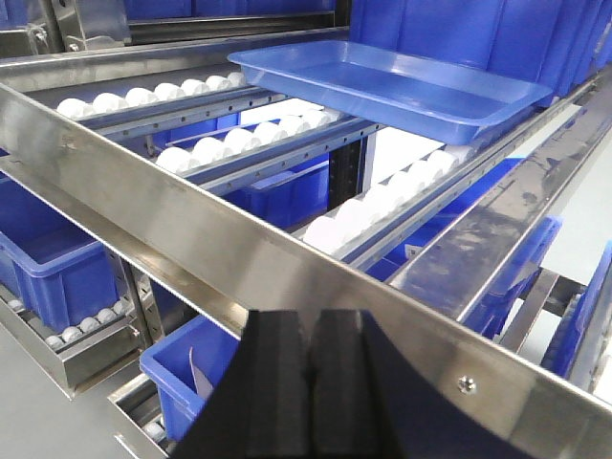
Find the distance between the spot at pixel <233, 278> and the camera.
about 31.8 cm
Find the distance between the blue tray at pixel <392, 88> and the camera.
about 68.5 cm
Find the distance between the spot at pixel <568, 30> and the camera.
about 58.5 cm
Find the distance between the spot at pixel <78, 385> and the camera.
about 95.2 cm
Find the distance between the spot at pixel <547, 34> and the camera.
about 59.8 cm
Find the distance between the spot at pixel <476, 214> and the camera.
about 31.6 cm
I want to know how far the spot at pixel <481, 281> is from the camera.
about 25.3 cm
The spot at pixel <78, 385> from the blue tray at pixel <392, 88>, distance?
about 82.2 cm
